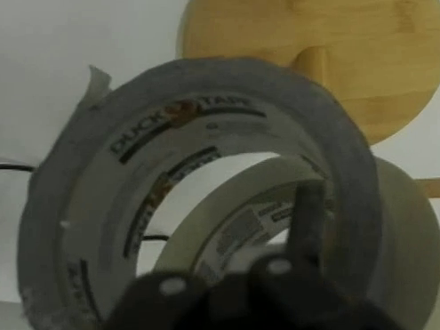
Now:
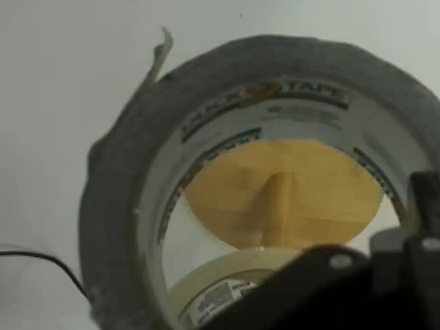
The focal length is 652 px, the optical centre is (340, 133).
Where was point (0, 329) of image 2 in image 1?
out of view
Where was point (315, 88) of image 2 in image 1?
moved
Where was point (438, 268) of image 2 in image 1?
on the gripper
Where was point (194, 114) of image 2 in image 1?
moved
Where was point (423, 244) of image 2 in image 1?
on the gripper
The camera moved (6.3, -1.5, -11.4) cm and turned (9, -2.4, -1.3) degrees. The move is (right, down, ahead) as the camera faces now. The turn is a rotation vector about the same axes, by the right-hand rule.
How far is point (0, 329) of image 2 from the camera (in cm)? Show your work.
Same point in image 1: out of view, so can't triangulate
Depth ≈ 60.6 cm
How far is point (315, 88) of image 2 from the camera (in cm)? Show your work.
Same point in image 1: it moved, so can't triangulate
Depth ≈ 17.3 cm
